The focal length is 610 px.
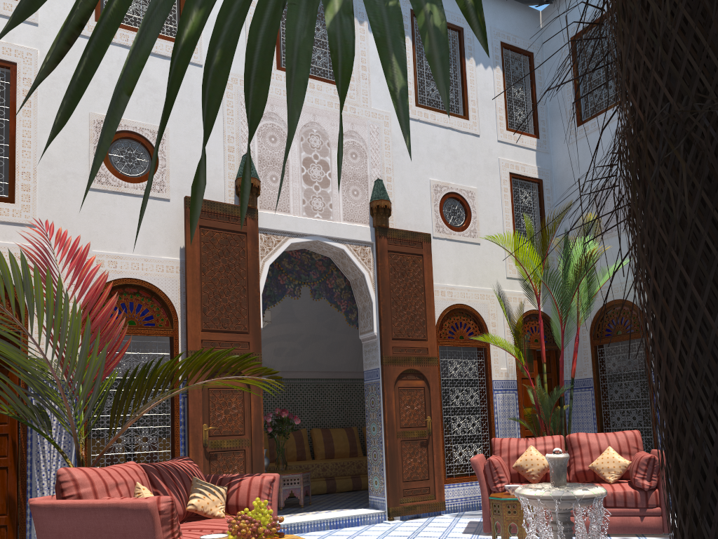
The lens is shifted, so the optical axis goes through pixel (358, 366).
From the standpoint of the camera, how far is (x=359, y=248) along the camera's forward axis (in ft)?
17.3

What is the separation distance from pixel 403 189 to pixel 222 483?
128 inches

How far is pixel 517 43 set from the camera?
6.52 m

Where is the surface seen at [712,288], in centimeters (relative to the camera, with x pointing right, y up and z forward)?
(27, 6, 46)

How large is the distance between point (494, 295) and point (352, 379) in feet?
7.94

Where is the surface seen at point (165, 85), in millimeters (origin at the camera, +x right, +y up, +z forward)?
(-1452, 2100, 4601)

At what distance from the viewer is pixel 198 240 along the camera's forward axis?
14.7 feet

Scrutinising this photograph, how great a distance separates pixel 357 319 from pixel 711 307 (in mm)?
5094

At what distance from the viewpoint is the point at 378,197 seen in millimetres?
5323

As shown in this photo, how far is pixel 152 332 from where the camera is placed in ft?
14.3

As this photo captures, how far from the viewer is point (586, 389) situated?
616cm

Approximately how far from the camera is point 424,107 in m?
5.81

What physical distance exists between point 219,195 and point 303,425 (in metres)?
3.35

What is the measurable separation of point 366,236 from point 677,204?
4.96 metres

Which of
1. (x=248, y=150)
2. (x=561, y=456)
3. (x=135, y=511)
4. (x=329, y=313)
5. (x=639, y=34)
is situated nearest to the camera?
(x=639, y=34)

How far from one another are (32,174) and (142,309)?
43.9 inches

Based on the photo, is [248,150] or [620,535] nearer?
[248,150]

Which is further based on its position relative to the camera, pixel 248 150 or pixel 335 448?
pixel 335 448

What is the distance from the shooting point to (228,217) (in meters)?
4.65

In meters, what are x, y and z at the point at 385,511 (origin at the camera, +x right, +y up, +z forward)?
(0.23, -1.21, 5.13)

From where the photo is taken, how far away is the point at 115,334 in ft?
11.2

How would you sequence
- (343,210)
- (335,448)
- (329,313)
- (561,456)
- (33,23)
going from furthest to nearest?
(329,313) > (335,448) > (343,210) > (33,23) > (561,456)

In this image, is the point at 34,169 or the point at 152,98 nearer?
the point at 34,169
